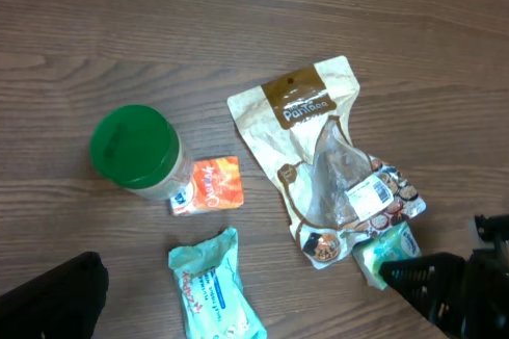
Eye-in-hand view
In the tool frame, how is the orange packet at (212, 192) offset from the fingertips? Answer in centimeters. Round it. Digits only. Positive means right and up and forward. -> (-6, -12, 22)
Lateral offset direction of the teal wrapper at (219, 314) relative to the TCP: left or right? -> left
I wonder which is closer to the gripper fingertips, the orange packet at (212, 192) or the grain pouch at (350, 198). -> orange packet
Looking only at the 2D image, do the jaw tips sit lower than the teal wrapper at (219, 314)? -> no
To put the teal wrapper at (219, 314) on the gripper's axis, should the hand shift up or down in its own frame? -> down
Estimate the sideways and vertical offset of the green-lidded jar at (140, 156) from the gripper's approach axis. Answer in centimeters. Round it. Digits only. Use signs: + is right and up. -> (-10, -5)
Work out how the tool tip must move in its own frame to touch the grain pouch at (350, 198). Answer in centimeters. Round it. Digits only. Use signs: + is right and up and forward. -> (9, -14, 25)
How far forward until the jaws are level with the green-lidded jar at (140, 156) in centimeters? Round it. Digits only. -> 17
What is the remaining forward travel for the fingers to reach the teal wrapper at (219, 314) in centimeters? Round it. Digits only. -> 16
